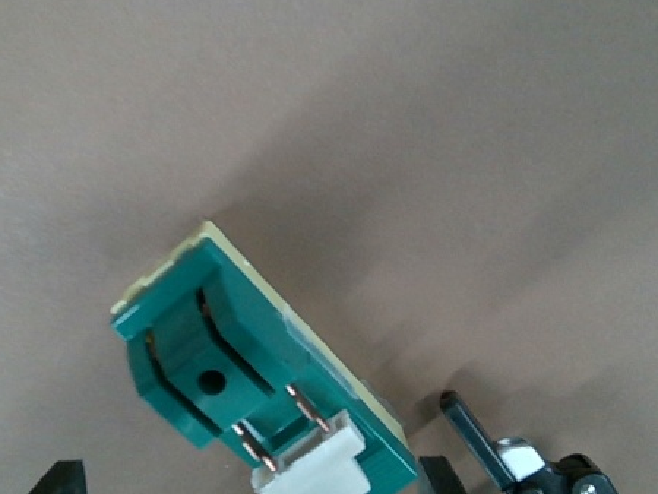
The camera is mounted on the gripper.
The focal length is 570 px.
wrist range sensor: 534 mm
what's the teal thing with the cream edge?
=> It looks like a moulded plastic part, maybe an electrical component, but I can't tell the exact type.
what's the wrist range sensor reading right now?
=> 534 mm
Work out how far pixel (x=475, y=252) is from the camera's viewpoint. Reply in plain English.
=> It's 21.5 centimeters away.
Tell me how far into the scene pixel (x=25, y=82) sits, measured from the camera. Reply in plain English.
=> I'd say 17.5 centimeters.
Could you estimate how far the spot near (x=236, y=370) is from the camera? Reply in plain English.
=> 16.3 centimeters from the camera.
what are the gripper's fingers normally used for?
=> They're used to grasp and hold objects.
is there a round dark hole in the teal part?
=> Yes, there is.
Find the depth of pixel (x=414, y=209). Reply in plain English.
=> Close to 20.6 centimeters.
